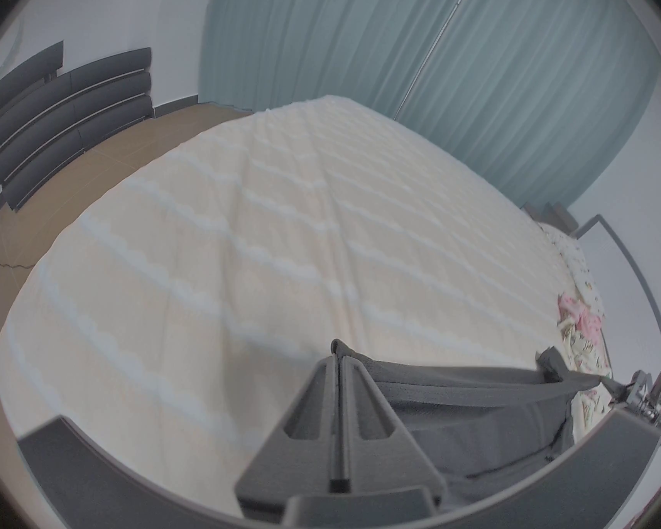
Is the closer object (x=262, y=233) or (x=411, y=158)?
(x=262, y=233)

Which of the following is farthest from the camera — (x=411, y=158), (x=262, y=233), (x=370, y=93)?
(x=370, y=93)

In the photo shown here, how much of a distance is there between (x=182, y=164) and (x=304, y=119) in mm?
360

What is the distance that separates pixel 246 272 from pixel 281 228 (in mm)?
71

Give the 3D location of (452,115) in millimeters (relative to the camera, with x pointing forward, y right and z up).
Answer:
(973, 787, 963)

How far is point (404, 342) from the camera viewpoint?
19.1 centimetres

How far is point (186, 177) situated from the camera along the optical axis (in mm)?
213

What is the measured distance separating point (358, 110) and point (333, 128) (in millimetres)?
423

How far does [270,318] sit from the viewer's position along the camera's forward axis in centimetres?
16.6

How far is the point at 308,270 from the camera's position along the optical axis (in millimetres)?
205

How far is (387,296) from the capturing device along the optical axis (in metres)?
0.217

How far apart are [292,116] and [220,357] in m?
0.539

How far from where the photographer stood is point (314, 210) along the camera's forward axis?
261 millimetres

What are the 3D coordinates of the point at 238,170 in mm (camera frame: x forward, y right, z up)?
(252, -131, 132)

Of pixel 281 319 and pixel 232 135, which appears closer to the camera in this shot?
pixel 281 319

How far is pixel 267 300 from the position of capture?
0.573 feet

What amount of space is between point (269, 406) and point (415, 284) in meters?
0.206

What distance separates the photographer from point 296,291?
18.8cm

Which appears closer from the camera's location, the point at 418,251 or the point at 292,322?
the point at 292,322

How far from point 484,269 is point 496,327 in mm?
126

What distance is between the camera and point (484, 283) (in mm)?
302

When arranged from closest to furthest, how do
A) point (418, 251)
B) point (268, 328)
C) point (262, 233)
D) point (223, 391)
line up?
point (223, 391), point (268, 328), point (262, 233), point (418, 251)

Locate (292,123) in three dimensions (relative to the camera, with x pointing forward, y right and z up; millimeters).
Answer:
(410, -92, 334)
